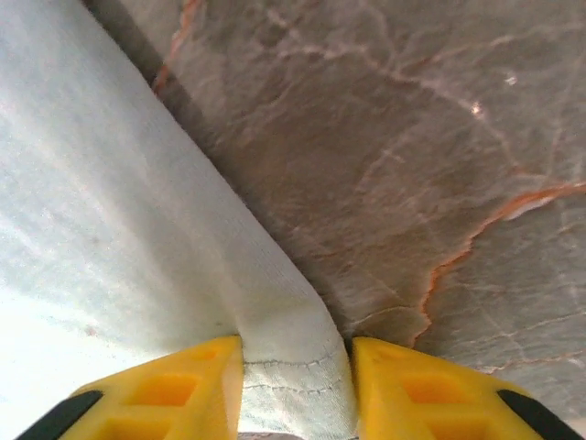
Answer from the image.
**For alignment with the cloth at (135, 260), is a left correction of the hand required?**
Yep

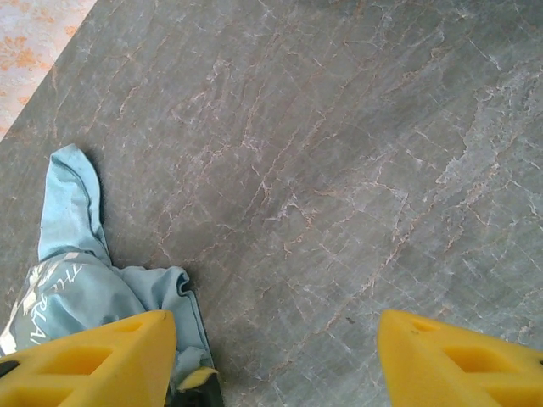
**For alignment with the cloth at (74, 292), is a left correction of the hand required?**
Yep

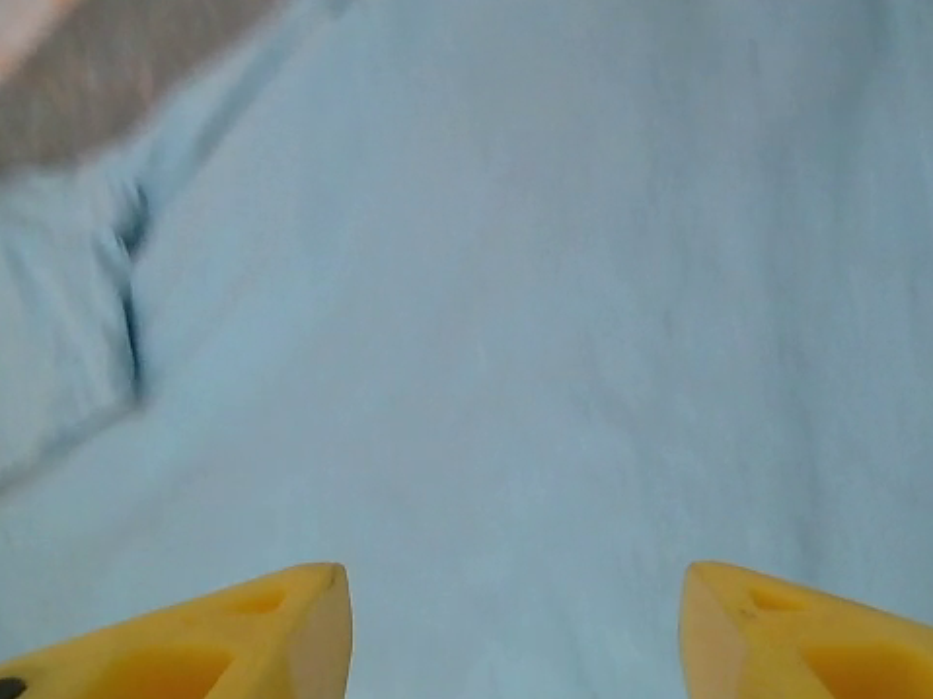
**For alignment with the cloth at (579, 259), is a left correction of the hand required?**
Nope

